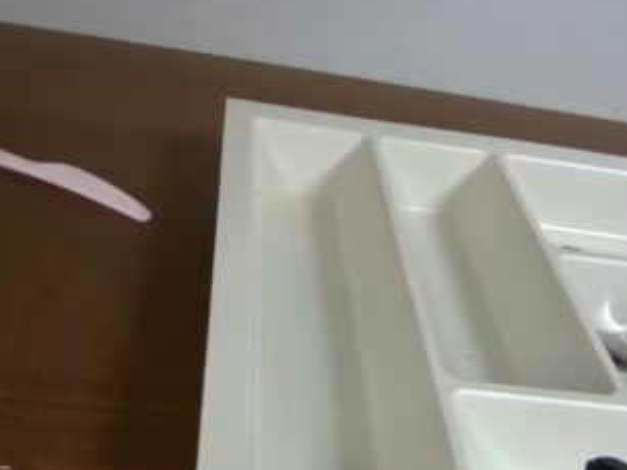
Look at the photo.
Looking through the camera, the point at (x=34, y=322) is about 12.2 in away.
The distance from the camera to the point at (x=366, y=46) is 23.8 in.
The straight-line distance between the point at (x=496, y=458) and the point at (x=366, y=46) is 16.4 in.
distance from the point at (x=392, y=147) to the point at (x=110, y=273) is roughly 7.5 in
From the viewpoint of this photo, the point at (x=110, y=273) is 13.7 in away.
